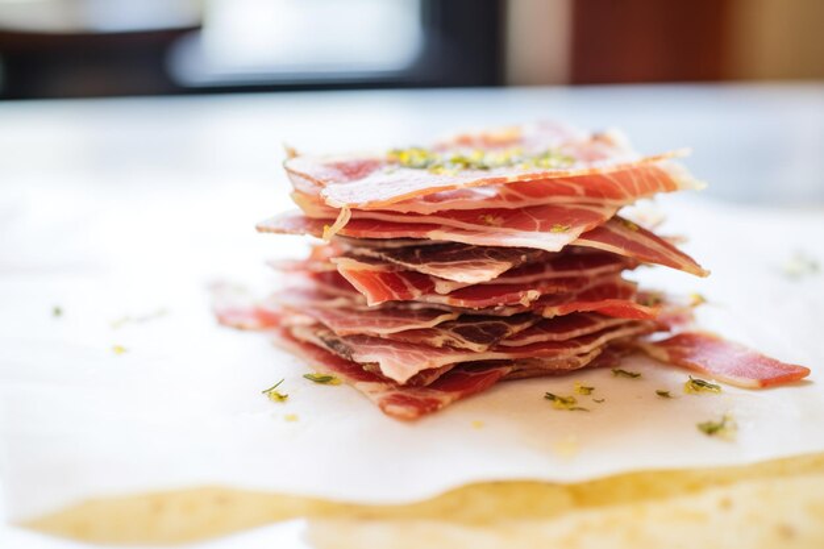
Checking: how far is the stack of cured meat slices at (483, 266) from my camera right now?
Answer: 0.280 m
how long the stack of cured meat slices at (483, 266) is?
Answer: 0.120 m
